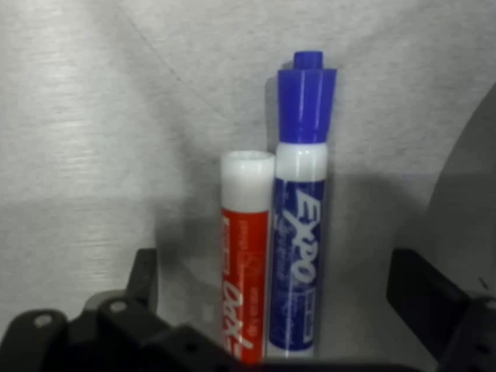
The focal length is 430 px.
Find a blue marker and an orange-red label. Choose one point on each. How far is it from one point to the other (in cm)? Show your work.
Blue marker: at (304, 81), depth: about 13.1 cm
Orange-red label: at (245, 225), depth: about 14.6 cm
Difference across the image: about 4.7 cm
Depth difference = 14.6 - 13.1 = 1.5 cm
Straight-line distance = sqrt(difference across the image^2 + depth difference^2) = sqrt(4.7^2 + 1.5^2) = 4.9 cm
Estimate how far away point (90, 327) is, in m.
0.114
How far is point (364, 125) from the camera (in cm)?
14.8
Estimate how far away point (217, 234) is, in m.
0.165
